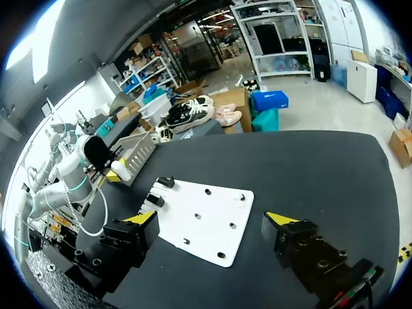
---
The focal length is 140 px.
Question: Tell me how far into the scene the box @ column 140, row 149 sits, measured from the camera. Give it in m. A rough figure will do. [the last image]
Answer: 0.5 metres.

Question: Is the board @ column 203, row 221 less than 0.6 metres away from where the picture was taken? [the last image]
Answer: Yes.

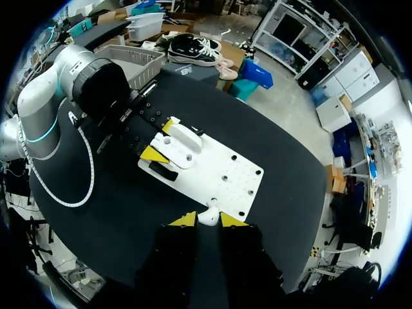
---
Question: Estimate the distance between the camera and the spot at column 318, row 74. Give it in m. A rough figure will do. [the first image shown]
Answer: 1.7 metres.

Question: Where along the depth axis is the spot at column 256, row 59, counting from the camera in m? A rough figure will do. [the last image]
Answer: 1.3 metres.

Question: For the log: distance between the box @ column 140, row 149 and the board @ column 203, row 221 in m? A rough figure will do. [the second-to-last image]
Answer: 0.4 metres.

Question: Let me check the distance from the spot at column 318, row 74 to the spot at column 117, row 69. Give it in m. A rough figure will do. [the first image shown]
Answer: 6.1 metres.

